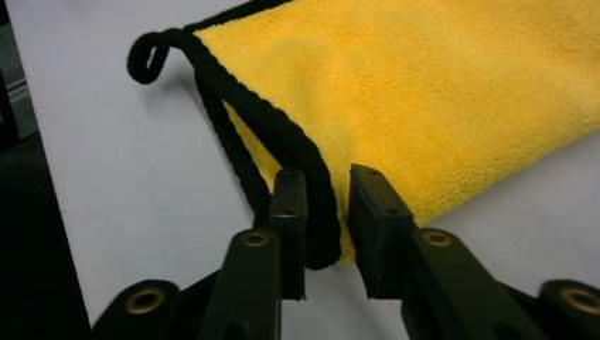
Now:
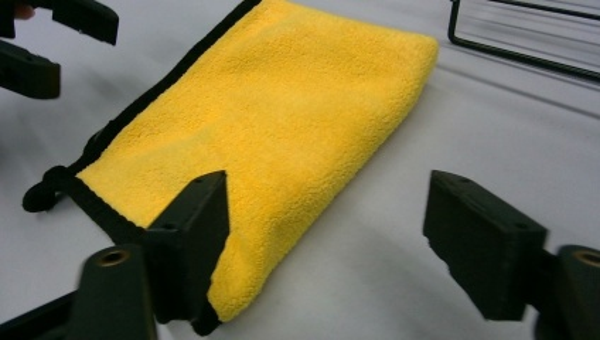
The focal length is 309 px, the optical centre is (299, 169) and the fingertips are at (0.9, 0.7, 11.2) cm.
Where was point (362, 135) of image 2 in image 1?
[554, 128]
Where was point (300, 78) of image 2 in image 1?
[486, 28]
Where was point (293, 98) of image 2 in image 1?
[472, 51]
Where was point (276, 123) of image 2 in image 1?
[446, 78]
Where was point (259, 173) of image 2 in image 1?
[414, 134]
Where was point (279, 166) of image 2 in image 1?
[440, 132]
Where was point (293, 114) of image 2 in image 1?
[469, 73]
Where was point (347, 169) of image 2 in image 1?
[520, 160]
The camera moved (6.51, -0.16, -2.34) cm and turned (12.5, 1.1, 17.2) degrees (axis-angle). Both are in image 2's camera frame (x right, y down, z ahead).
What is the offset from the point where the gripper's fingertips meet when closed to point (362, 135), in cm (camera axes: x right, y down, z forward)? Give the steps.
Match in image 1: (554, 128)
Lens distortion: small
Without the rotation = (554, 128) rotated by (-12.5, -1.1, -17.2) degrees = (524, 125)
Parallax in x = 524 - 362 = 162 px
Pixels from centre = 524 - 299 = 225 px
Depth = (focal length * move right - pixels from centre * move ahead) / parallax = (309 * 6.51 - 225 * (-2.34)) / 162 = (2011.59 - (-526.5)) / 162 = 2538.09 / 162 = 15.7 cm
Right of the camera = (x - centre x) * depth / focal length = (362 - 299) * 15.7 / 309 = 3.2 cm
Down from the camera = (y - centre y) * depth / focal length = (135 - 169) * 15.7 / 309 = -1.7 cm
From the fingertips = (right, down, depth) - fingertips = (3.2, -1.7, 15.7) - (0.9, 0.7, 11.2) = (2.3, -2.4, 4.5) cm
If I closed now, would that point be between the fingertips? no
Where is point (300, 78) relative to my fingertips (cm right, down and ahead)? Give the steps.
Match in image 1: (486, 28)
Lens distortion: small
Without the rotation = (486, 28) rotated by (-12.5, -1.1, -17.2) degrees = (427, 61)
Parallax in x = 427 - 300 = 127 px
Pixels from centre = 427 - 299 = 128 px
Depth = (focal length * move right - pixels from centre * move ahead) / parallax = (309 * 6.51 - 128 * (-2.34)) / 127 = (2011.59 - (-299.52)) / 127 = 2311.11 / 127 = 18.2 cm
Right of the camera = (x - centre x) * depth / focal length = (300 - 299) * 18.2 / 309 = 0.1 cm
Down from the camera = (y - centre y) * depth / focal length = (78 - 169) * 18.2 / 309 = -5.4 cm
From the fingertips = (right, down, depth) - fingertips = (0.1, -5.4, 18.2) - (0.9, 0.7, 11.2) = (-0.8, -6.1, 7.0) cm
If I closed now, would that point be between the fingertips? no
